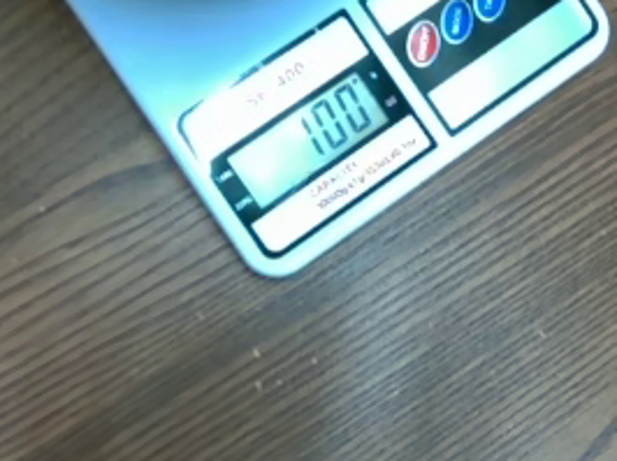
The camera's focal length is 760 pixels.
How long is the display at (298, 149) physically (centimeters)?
Approximately 5 cm.
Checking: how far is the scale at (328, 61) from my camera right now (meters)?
Maybe 0.25 m.
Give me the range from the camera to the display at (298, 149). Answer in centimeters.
That's 25 cm.
